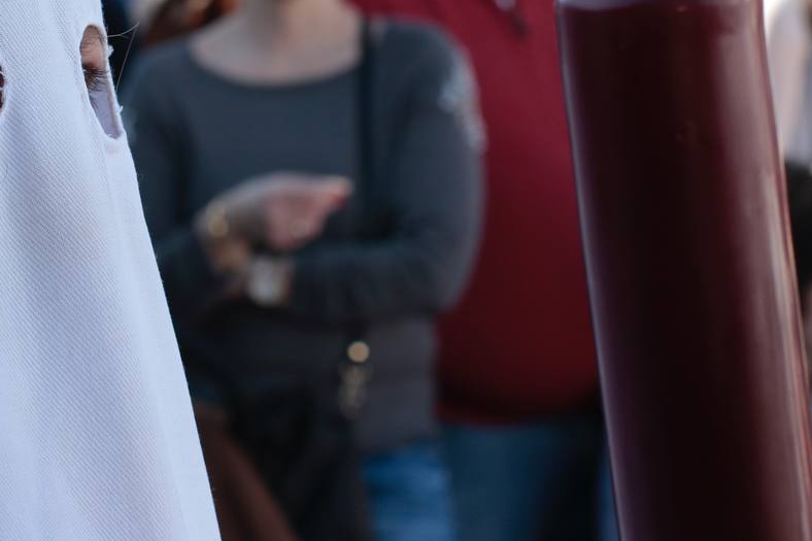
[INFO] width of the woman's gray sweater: 1.6 ft
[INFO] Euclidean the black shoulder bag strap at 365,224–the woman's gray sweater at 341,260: 0.4 ft
